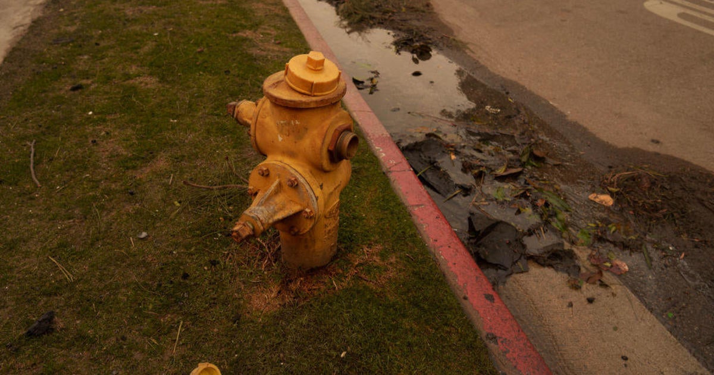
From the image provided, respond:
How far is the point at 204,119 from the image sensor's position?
13.3 feet

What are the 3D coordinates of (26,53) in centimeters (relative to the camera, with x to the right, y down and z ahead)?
(-408, -165, 495)

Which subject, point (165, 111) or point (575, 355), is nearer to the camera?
point (575, 355)

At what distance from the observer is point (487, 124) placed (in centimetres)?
471

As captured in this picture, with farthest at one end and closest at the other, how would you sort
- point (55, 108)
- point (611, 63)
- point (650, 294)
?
point (611, 63)
point (55, 108)
point (650, 294)

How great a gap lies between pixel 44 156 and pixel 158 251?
5.48ft

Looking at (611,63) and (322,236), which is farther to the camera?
(611,63)

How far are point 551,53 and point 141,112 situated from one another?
5.83 m

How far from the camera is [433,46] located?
6297 millimetres

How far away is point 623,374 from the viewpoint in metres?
2.59

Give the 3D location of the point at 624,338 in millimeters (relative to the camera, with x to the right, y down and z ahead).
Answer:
(1851, 1044, 2777)

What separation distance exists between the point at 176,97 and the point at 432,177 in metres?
2.83

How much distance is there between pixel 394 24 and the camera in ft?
22.3

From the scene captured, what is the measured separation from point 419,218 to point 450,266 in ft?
1.61

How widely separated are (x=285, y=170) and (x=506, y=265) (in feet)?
6.68

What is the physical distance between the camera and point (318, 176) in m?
2.15

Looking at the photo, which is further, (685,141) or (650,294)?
(685,141)

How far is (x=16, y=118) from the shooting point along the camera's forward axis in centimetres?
392

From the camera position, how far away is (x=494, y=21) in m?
7.21

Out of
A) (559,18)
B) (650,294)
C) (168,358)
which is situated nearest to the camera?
(168,358)

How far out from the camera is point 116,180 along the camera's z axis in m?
3.33

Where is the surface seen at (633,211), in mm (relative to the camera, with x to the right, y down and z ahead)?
(2585, 219, 3746)

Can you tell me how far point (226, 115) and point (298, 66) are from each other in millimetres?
2466
